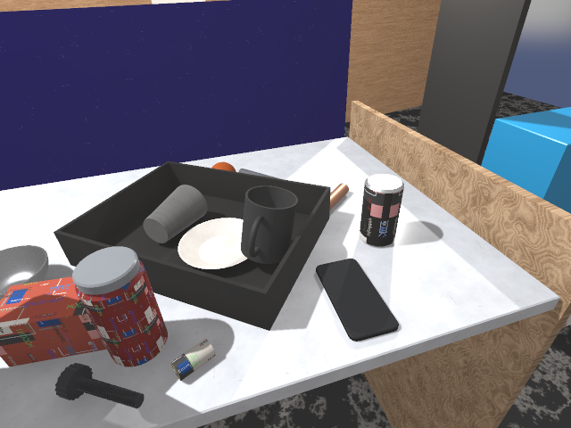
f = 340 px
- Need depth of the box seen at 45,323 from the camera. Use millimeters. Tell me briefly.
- About 416 millimetres from the camera.
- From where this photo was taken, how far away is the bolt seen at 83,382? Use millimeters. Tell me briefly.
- Roughly 397 millimetres.
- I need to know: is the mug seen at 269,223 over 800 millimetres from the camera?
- nope
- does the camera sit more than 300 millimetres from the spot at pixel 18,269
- yep
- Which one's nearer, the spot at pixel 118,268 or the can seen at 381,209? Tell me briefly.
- Looks like the spot at pixel 118,268.
